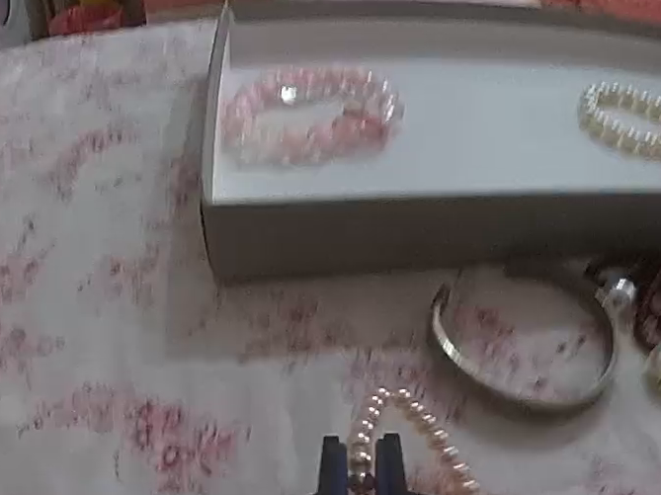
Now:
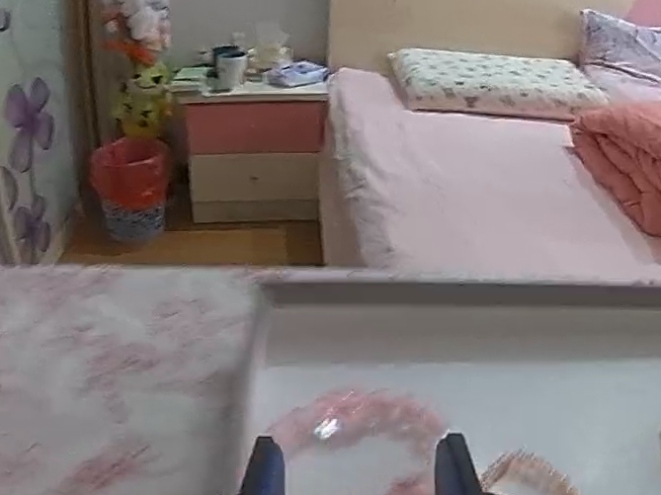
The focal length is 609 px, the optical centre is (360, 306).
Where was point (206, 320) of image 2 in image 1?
[180, 50]
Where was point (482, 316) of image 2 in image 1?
[417, 26]
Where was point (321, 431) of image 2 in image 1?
[282, 95]
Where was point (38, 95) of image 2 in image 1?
out of view
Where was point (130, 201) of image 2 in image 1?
hidden
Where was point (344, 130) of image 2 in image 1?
out of view
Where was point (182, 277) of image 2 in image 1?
[157, 30]
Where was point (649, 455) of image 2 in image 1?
[568, 119]
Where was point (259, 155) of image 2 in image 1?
[214, 6]
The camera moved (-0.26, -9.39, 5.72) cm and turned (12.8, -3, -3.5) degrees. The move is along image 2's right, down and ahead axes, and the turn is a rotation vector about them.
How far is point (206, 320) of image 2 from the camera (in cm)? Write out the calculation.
In image 1: (180, 50)
Lens distortion: too large to triangulate
Depth by eye ≈ 32.6 cm
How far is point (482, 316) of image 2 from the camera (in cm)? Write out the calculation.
In image 1: (417, 26)
Lens distortion: too large to triangulate
Depth by eye ≈ 31.5 cm
